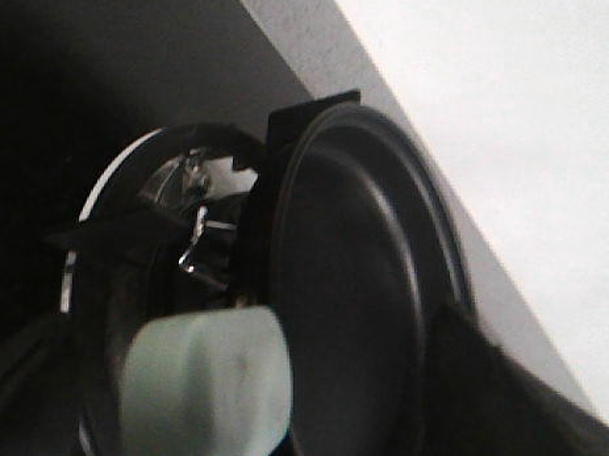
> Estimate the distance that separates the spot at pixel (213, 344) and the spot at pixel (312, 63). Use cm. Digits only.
32.8
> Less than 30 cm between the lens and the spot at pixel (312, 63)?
no
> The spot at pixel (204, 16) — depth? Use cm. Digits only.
31.8
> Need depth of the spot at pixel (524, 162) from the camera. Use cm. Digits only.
57.7
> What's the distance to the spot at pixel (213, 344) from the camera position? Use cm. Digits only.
11.3
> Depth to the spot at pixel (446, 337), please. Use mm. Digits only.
111
